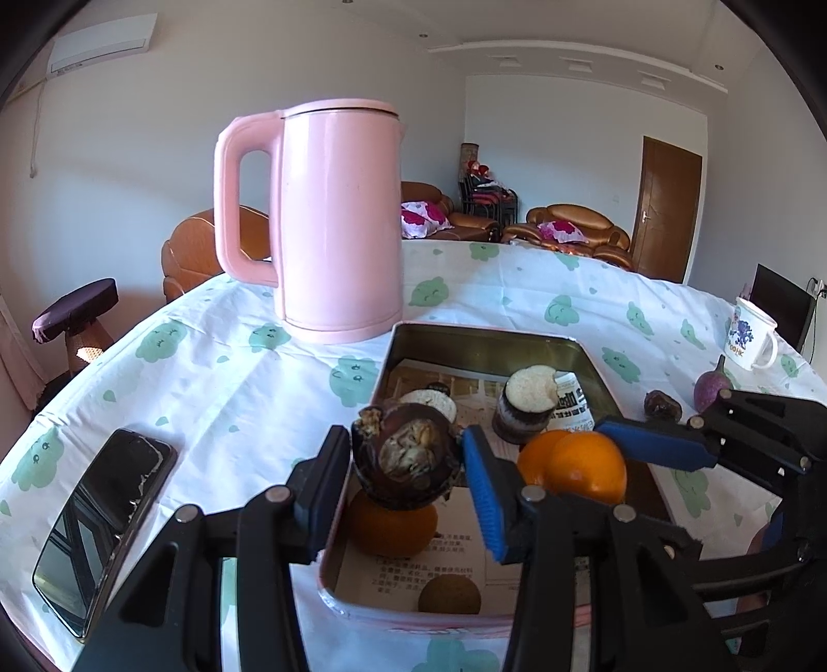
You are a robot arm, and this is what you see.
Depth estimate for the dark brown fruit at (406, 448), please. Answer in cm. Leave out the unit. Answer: 10.5
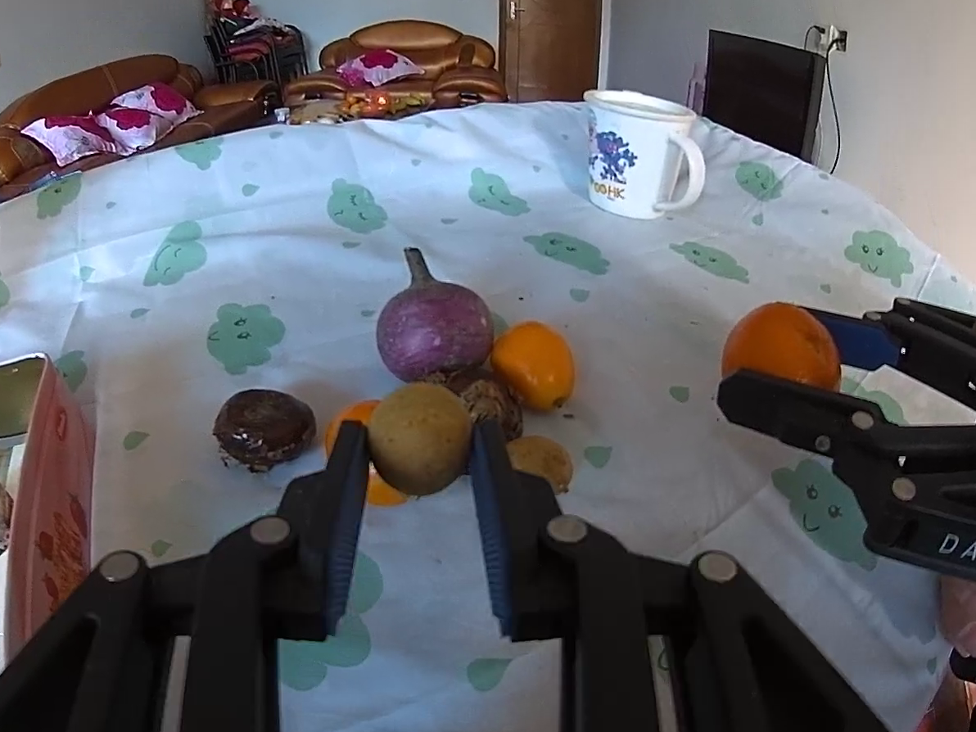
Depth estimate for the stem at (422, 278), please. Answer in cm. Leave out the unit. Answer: 22.5
